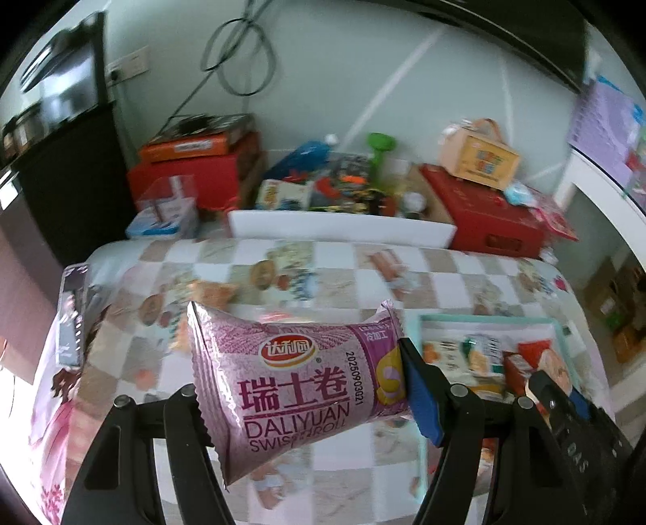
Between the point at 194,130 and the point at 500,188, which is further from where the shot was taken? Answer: Checking the point at 500,188 against the point at 194,130, the farther from the camera turns out to be the point at 500,188.
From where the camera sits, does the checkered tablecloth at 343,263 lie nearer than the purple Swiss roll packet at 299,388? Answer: no
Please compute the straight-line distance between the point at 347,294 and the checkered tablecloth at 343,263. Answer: The distance from the point at 347,294 to the checkered tablecloth at 343,263 is 55 millimeters.
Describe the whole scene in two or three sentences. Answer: A black gripper holds a packaged snack above a table with a checkered covering. Behind it, against a pale wall, are red boxes, a white-fronted bin full of colourful items and a coiled dark cable hanging above. A pale teal-edged tray with small packets sits on the right side of the table.
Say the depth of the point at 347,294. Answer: The estimated depth of the point at 347,294 from the camera is 332 millimeters.
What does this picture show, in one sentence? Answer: It shows a gripper holding a wrapped snack over a cluttered table with boxes and assorted items along the wall.
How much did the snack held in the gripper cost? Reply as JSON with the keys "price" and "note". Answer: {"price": null, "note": "The photo doesn't show what the snack cost, so I can't tell."}
